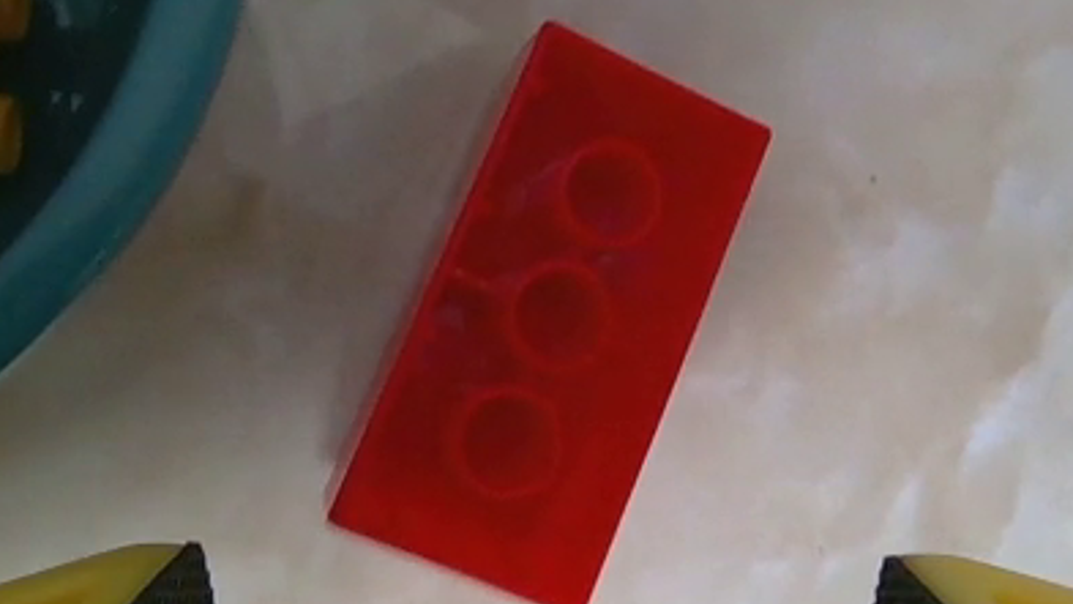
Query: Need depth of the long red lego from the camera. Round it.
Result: about 0.13m
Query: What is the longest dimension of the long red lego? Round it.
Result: about 0.06m
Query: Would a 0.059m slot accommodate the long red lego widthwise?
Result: yes
